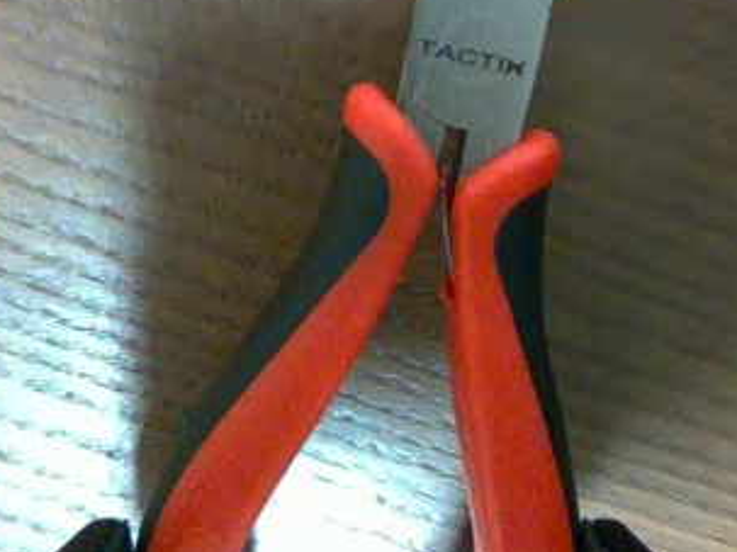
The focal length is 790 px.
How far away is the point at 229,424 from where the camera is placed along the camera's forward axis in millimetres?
79

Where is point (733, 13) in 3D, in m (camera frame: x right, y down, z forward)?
(0.042, -0.030, 0.091)

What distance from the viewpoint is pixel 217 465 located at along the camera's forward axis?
0.258 ft

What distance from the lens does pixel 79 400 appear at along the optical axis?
100 mm

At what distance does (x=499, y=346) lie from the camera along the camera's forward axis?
7.8 cm

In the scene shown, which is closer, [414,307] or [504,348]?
[504,348]

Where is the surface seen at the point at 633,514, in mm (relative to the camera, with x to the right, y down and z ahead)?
(36, 33, 108)

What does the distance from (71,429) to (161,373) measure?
14 mm

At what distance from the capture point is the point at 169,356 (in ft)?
0.324

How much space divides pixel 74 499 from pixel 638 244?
0.262 ft

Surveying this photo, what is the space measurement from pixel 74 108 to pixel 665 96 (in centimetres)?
6.9

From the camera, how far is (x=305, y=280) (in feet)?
0.261

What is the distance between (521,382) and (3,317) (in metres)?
0.063

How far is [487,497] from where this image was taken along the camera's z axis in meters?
0.079

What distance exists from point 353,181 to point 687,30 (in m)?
0.045

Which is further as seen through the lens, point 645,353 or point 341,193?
point 645,353

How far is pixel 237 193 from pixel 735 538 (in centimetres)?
8.3

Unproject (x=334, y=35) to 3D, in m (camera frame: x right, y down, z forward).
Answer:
(-0.004, -0.027, 0.090)

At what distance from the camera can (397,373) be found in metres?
0.101

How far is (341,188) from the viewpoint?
0.079 m

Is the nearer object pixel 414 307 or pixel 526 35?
pixel 526 35
